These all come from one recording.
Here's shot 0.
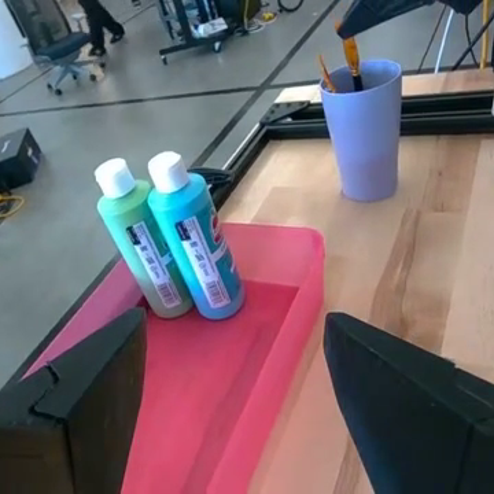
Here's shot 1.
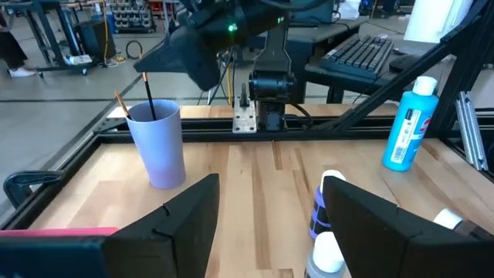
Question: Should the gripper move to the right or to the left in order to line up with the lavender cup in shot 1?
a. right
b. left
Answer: b

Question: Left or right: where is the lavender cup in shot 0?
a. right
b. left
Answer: a

